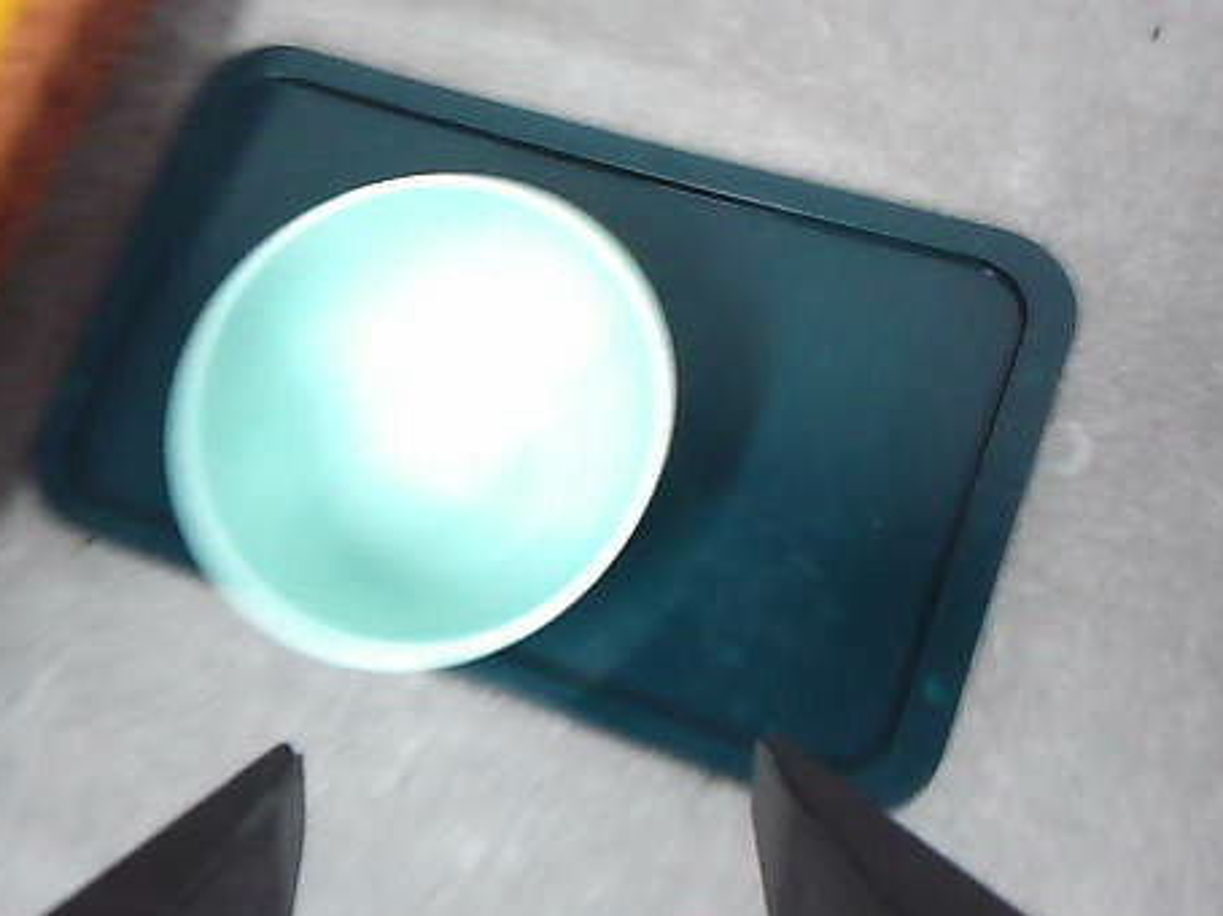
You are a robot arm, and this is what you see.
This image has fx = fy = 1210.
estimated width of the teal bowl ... 12.1 cm.
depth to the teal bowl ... 34.4 cm.
